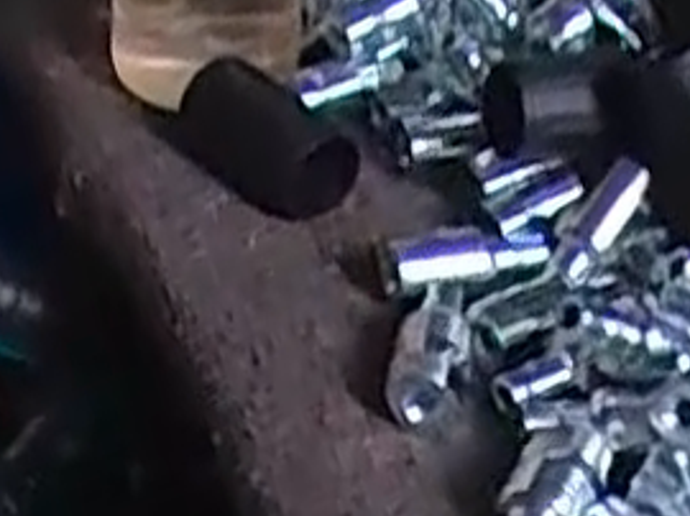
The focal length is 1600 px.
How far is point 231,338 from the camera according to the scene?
48.9 centimetres

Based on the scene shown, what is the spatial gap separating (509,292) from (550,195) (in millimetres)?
45

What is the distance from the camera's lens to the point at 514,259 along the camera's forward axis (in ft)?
1.649

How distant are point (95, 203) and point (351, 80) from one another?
0.103m

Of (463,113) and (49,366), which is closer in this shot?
(463,113)

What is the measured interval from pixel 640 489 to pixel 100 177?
238 millimetres

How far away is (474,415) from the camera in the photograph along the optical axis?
45.8 cm

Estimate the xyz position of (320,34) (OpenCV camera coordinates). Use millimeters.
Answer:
(-9, -87, 618)

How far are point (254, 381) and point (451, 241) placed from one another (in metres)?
0.079

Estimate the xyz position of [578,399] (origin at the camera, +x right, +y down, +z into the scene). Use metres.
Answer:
(0.064, 0.039, 0.451)

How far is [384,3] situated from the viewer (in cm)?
58.2

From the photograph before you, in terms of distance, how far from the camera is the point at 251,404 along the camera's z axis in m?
0.462

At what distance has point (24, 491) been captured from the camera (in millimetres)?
639

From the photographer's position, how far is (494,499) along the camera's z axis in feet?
1.376

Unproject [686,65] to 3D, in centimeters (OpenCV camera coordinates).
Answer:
(9.9, -5.6, 47.3)

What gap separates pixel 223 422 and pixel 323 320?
4.7 cm

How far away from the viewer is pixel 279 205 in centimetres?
53.5

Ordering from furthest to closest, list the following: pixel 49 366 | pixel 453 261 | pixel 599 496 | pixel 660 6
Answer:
1. pixel 49 366
2. pixel 660 6
3. pixel 453 261
4. pixel 599 496

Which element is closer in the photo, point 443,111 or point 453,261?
point 453,261

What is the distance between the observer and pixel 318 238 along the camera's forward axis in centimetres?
52.8

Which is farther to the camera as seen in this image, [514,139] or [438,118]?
[438,118]

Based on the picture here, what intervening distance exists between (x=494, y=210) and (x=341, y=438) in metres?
0.105

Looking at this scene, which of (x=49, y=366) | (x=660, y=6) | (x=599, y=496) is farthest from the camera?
(x=49, y=366)
